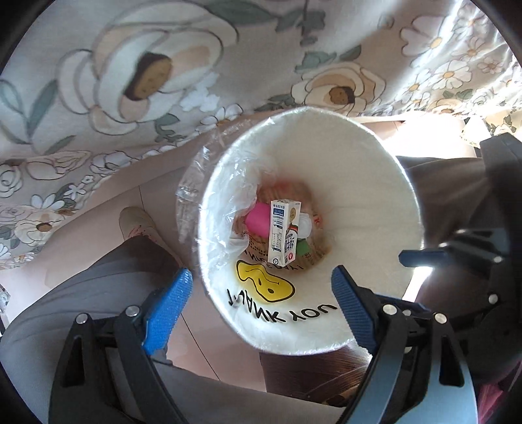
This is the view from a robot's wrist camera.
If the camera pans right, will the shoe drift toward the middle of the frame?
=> no
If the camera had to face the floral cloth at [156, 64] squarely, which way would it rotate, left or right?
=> left
